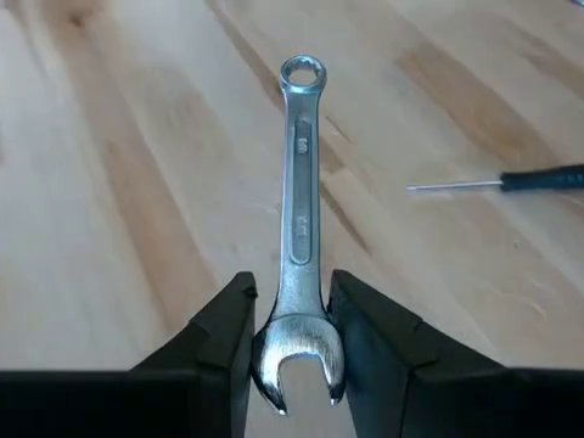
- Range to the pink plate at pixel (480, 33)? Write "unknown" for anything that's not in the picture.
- unknown
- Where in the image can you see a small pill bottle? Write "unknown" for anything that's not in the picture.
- unknown
